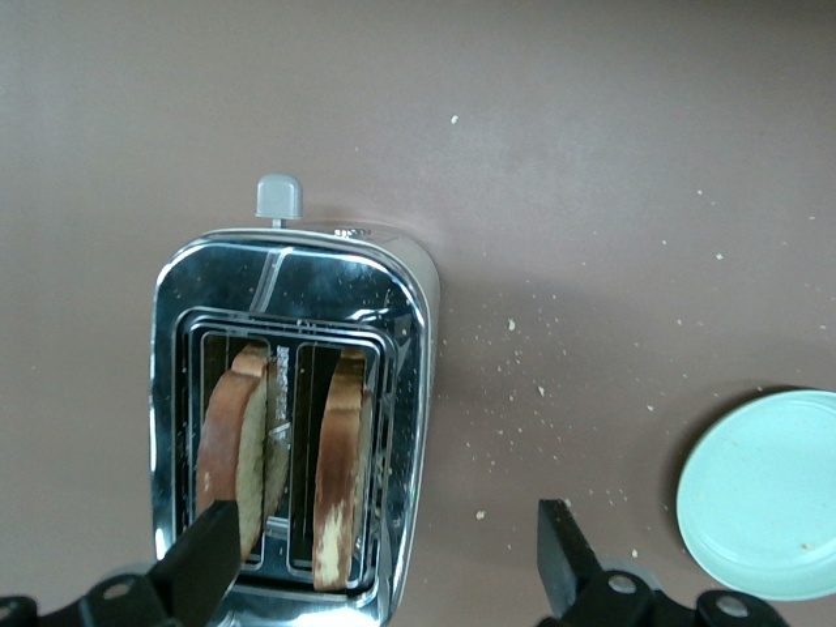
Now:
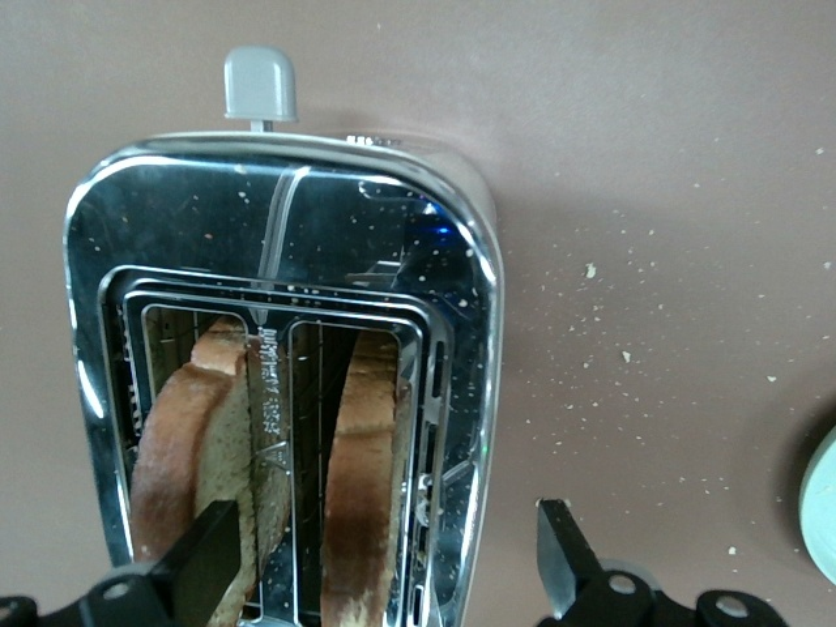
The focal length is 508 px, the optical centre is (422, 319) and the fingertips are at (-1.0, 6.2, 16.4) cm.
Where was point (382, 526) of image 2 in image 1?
[353, 459]
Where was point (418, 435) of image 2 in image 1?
[377, 420]
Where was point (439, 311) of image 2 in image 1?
[390, 338]
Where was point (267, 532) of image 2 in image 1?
[271, 491]
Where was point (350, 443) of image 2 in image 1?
[334, 415]
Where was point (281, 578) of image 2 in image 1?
[278, 530]
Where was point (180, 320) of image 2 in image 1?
[219, 347]
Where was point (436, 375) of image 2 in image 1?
[388, 379]
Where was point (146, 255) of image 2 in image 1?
[211, 300]
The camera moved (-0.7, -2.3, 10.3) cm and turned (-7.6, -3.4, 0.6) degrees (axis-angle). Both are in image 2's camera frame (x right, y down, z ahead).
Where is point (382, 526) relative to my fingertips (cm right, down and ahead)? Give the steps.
In image 1: (353, 459)
Lens distortion: small
Corrected for the turn = (353, 459) rotated by (7.6, 3.4, -0.6) degrees = (386, 389)
Shift in y = 389 − 526 = -137 px
Pixels from centre = 389 − 319 = 70 px
Depth = (focal length × move down − pixels from centre × move ahead) ÷ shift = (508 × (-2.3) − 70 × 10.3) ÷ (-137) = (-1168.4 − 721) ÷ (-137) = -1889.4 ÷ (-137) = 13.8 cm
Right of the camera = (x − centre x) × depth ÷ focal length = (382 − 422) × 13.8 ÷ 508 = -1.1 cm
Down from the camera = (y − centre y) × depth ÷ focal length = (526 − 319) × 13.8 ÷ 508 = 5.6 cm
From the fingertips = (right, down, depth) − fingertips = (-1.1, 5.6, 13.8) − (-1.0, 6.2, 16.4) = (-0.1, -0.6, -2.6) cm
If I closed now, would that point be between the fingertips? maybe
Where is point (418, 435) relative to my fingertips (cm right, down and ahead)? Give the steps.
In image 1: (377, 420)
Lens distortion: small
Corrected for the turn = (377, 420) rotated by (7.6, 3.4, -0.6) degrees = (409, 351)
Shift in y = 351 − 435 = -84 px
Pixels from centre = 351 − 319 = 32 px
Depth = (focal length × move down − pixels from centre × move ahead) ÷ shift = (508 × (-2.3) − 32 × 10.3) ÷ (-84) = (-1168.4 − 329.6) ÷ (-84) = -1498 ÷ (-84) = 17.8 cm
Right of the camera = (x − centre x) × depth ÷ focal length = (418 − 422) × 17.8 ÷ 508 = -0.1 cm
Down from the camera = (y − centre y) × depth ÷ focal length = (435 − 319) × 17.8 ÷ 508 = 4.1 cm
From the fingertips = (right, down, depth) − fingertips = (-0.1, 4.1, 17.8) − (-1.0, 6.2, 16.4) = (0.9, -2.1, 1.4) cm
If I closed now, would that point be between the fingertips? no
